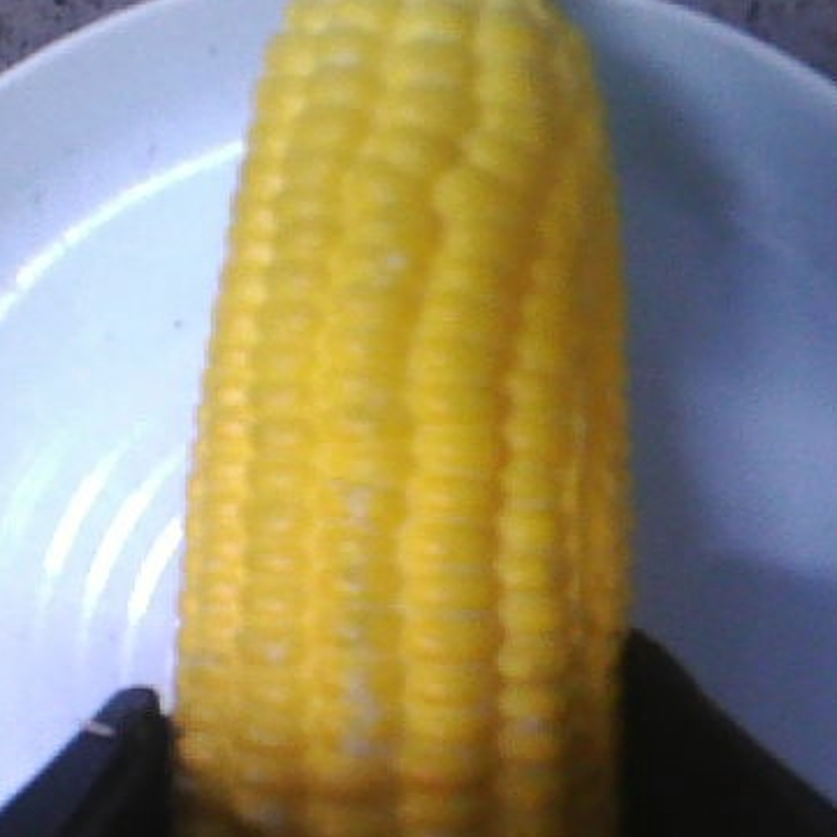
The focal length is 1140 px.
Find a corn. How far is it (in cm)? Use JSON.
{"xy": [404, 578], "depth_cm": 9.6}
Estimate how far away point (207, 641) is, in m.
0.101
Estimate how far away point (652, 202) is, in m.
0.147
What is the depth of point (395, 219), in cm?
10.3
